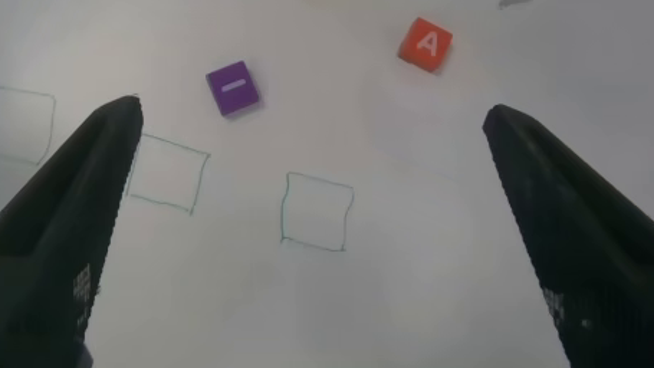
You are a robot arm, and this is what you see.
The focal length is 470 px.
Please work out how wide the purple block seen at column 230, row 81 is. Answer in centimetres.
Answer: 3
